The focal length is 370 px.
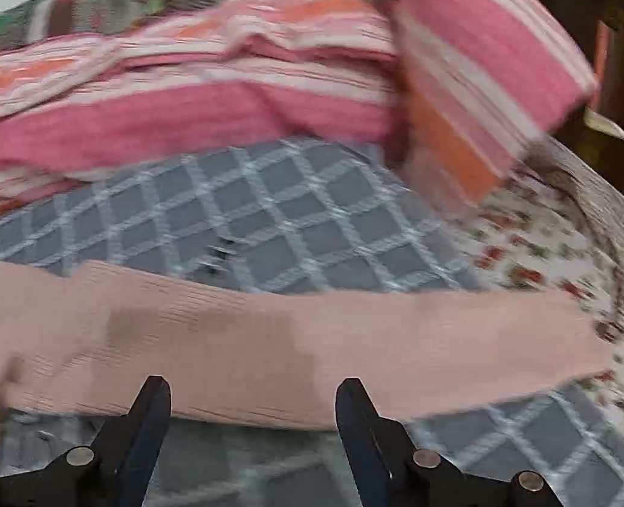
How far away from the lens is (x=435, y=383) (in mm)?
179

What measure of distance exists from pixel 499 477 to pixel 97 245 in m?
0.320

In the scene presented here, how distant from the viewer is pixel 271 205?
0.293 metres

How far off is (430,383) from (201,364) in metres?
0.120

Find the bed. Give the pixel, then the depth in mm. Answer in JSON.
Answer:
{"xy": [246, 207], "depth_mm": 292}

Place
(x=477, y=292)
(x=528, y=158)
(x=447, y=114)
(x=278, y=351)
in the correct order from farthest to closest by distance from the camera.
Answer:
(x=528, y=158) → (x=447, y=114) → (x=477, y=292) → (x=278, y=351)

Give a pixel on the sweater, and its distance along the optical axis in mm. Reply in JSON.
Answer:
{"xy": [307, 345], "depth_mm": 197}

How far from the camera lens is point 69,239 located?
27.6cm

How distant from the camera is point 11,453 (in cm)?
13.0

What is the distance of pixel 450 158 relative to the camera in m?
0.298

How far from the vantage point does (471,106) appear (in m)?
0.266

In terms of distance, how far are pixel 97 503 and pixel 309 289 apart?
0.648 feet

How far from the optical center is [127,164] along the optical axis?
0.323m

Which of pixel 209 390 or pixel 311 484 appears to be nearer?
pixel 311 484

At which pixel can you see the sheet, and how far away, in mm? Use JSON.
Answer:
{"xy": [247, 237], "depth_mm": 273}

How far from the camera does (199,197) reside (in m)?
0.298

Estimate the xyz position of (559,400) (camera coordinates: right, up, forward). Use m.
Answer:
(0.143, -0.076, 0.164)

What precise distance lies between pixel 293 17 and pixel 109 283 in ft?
1.018

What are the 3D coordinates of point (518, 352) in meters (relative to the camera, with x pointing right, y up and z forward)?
(0.126, -0.055, 0.194)

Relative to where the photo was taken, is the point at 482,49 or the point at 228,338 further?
the point at 482,49
